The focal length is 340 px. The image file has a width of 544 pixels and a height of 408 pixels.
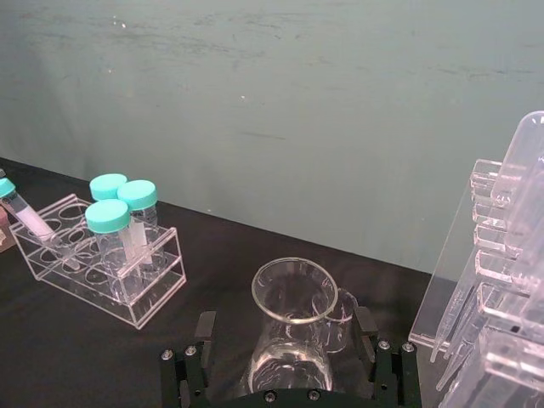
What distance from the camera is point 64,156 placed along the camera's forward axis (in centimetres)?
118.3

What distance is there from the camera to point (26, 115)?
113.3 cm

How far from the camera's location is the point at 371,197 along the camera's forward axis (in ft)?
2.58

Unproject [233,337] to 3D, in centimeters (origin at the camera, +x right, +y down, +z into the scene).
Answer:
(-3.6, 12.6, 32.0)

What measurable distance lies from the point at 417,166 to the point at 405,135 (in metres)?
0.07

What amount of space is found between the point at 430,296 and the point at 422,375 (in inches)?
2.61

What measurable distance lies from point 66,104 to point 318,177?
2.666 feet

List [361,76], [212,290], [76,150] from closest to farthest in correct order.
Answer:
[212,290] < [361,76] < [76,150]

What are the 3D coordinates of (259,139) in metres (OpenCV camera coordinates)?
(-0.027, -0.160, 0.821)

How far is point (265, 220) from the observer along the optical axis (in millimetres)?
960

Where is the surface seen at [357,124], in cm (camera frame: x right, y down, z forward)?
(18.3, -17.0, 70.4)

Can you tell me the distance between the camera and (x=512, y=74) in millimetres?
546

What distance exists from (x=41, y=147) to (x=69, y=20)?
1.760 feet

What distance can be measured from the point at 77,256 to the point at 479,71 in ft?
2.19

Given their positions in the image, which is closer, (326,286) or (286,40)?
(326,286)

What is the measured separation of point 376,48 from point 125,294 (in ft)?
1.91

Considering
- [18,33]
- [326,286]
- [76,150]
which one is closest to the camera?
[326,286]

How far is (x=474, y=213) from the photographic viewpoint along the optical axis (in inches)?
7.52

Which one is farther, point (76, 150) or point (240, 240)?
point (76, 150)

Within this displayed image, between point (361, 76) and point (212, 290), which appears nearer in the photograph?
point (212, 290)

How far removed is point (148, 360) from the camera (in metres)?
0.30

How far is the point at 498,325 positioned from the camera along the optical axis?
0.407ft

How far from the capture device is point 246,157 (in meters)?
0.86
